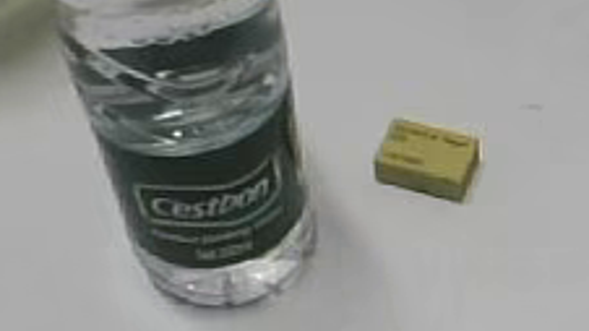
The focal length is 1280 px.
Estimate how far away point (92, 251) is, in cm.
42.6
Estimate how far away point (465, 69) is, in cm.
47.4
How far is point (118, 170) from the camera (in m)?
0.365
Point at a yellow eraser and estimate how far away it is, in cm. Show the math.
Position in the image: (423, 157)
Endpoints: (381, 147), (472, 171)
Size in the image = √((472 − 381)² + (171 − 147)²) = 94 px
True size ≈ 3.3 cm
Distance from the camera = focal length × true size ÷ size in the image = 1280 × 3.3 ÷ 94 = 44.9 cm
